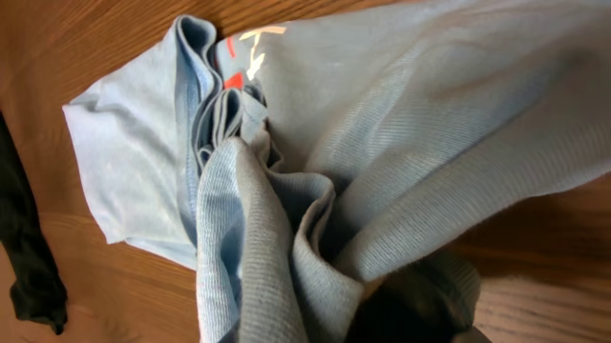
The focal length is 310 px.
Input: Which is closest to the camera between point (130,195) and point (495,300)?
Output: point (495,300)
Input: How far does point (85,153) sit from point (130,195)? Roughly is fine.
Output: roughly 8 cm
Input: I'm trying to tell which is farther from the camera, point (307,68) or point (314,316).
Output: point (307,68)
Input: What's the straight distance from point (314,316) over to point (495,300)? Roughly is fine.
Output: roughly 13 cm
